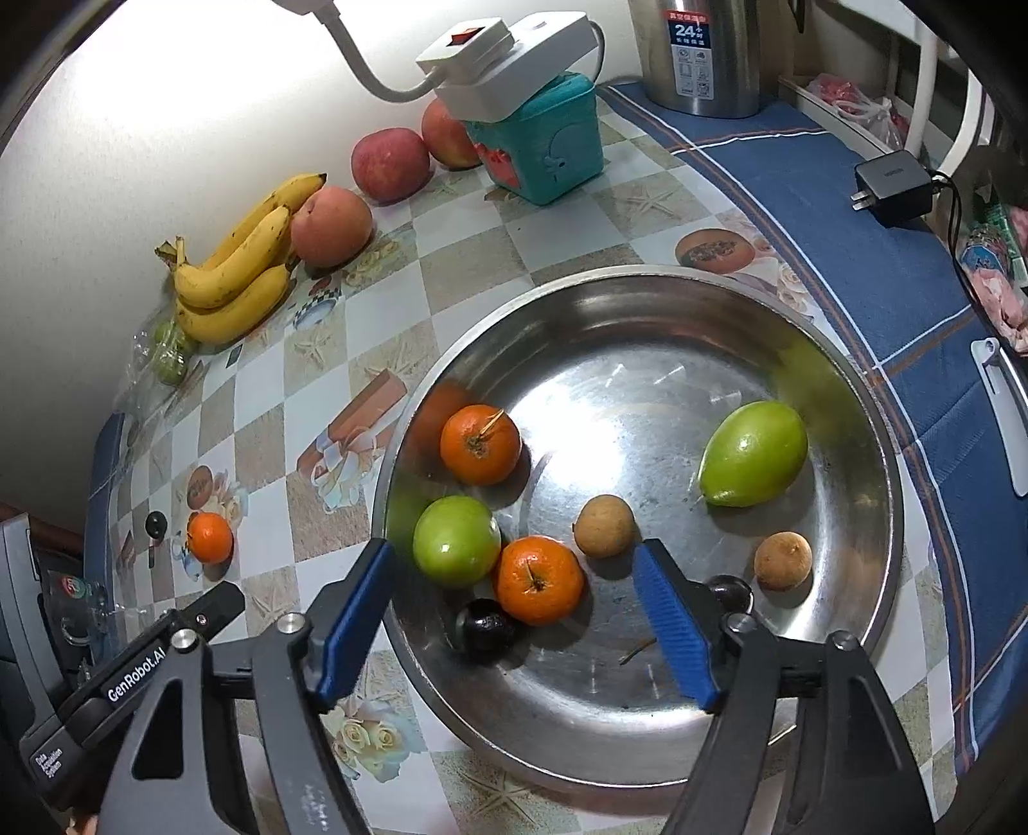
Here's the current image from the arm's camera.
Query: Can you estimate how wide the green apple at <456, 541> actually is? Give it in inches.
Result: Roughly 1.4 inches.
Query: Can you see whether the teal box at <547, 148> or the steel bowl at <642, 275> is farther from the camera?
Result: The teal box.
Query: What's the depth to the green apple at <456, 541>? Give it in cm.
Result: Roughly 13.8 centimeters.
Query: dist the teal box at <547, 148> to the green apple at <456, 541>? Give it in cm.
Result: Roughly 23.8 centimeters.
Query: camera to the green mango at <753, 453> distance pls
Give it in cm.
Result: Roughly 12.9 centimeters.
